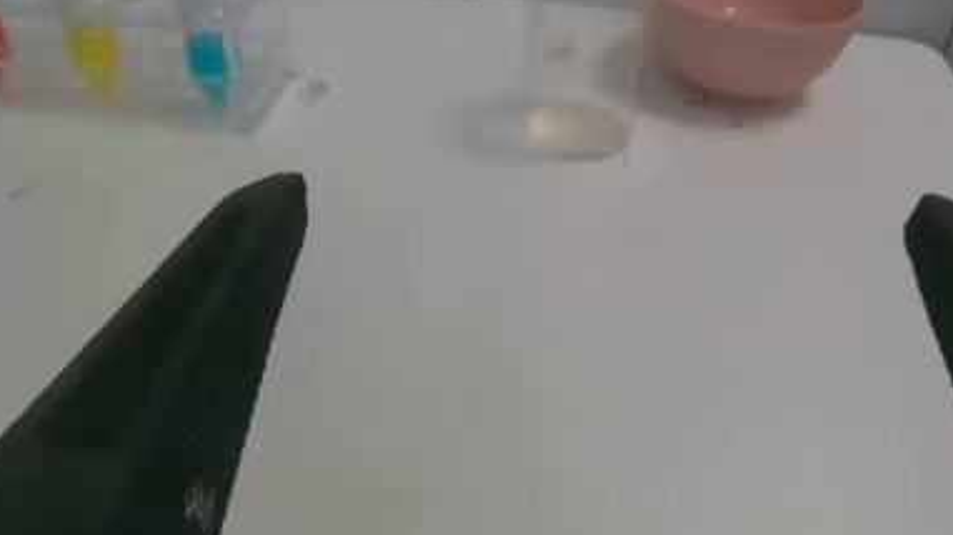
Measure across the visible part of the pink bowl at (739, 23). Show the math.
Actual span ≈ 13.4 cm
Opposite edges: (649, 23), (859, 23)
Span in pixels = 859 − 649 = 210 px
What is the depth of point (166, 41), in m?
0.497
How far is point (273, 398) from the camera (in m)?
0.341
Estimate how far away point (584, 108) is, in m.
0.542
